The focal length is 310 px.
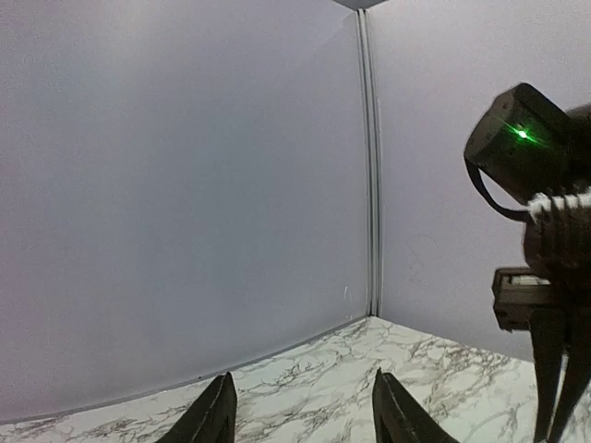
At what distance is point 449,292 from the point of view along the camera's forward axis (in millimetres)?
723

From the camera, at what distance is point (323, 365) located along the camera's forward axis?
0.62 meters

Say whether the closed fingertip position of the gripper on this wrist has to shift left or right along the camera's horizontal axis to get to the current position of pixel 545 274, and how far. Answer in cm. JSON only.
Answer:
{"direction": "right", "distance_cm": 11.2}

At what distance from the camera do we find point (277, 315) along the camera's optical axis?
706mm

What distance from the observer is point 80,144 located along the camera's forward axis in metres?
0.43

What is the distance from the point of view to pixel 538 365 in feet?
0.38

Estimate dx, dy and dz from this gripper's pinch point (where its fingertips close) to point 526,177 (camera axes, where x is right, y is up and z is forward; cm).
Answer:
(14.4, 8.5, 7.0)

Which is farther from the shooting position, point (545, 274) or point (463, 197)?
point (463, 197)

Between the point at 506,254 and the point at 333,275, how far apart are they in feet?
1.43

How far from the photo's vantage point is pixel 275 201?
0.68 meters

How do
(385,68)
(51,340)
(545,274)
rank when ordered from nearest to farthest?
(545,274)
(51,340)
(385,68)

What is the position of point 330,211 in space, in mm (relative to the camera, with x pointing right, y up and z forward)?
(73, 40, 785)

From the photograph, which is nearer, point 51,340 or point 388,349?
point 51,340

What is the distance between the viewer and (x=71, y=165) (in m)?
0.42

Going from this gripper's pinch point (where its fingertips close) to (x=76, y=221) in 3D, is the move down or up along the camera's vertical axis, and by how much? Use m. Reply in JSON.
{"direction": "up", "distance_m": 0.063}

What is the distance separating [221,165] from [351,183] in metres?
0.37

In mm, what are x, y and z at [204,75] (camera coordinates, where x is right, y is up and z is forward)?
(-193, 305, 553)

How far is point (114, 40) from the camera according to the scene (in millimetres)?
433

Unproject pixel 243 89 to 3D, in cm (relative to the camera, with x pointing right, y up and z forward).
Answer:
(-12.2, 29.2, 61.0)

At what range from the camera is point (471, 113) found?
0.62 meters

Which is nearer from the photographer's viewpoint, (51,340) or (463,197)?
(51,340)

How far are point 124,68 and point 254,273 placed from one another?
49.3 centimetres

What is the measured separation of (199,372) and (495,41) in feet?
3.25

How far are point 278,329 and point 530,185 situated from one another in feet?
2.11

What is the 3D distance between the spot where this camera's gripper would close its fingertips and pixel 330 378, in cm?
53.8

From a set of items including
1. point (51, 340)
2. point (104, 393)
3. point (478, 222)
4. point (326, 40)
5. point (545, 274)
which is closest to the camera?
point (545, 274)

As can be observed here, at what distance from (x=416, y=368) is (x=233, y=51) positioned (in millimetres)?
771
